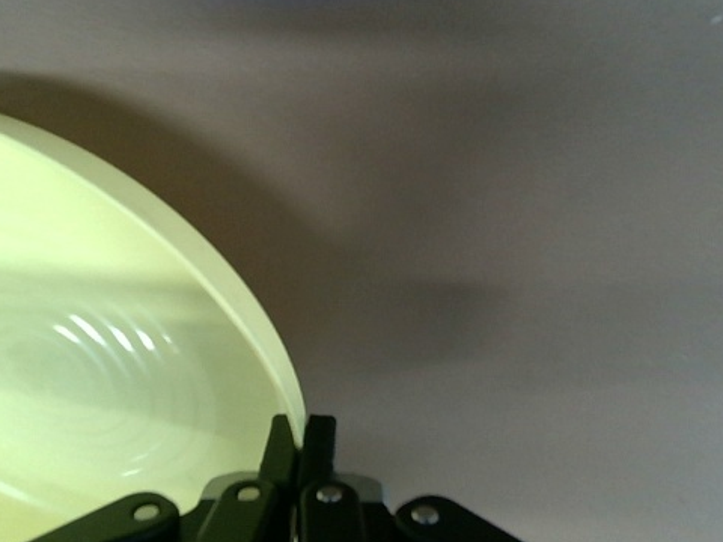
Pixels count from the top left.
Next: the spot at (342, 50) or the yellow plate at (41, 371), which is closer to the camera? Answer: The spot at (342, 50)
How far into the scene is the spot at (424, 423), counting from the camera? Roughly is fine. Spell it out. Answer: Twenty centimetres
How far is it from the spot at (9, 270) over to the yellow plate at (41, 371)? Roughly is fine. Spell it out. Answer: Four centimetres
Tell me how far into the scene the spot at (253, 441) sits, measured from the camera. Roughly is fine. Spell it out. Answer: Eighteen centimetres
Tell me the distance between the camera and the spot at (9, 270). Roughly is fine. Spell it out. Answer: Fifteen centimetres
